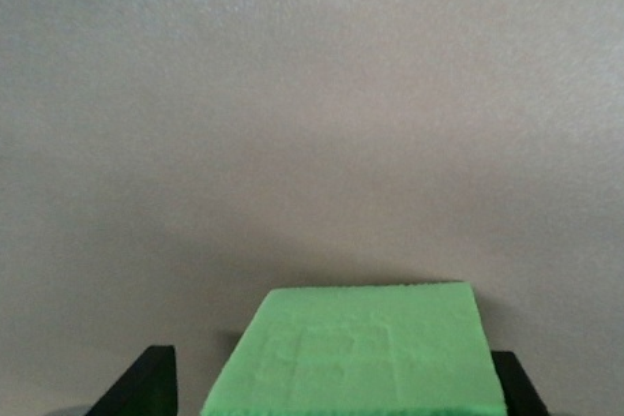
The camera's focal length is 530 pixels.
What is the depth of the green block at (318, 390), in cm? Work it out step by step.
Real span ≈ 5.9 cm
Endpoints: (211, 390), (500, 390)
Apparent span = 500 − 211 = 289 px
Depth = focal length × real span / apparent span = 530 × 5.9 / 289 = 10.8 cm
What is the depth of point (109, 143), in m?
0.156
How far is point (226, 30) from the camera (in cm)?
14.6
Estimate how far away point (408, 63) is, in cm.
14.5
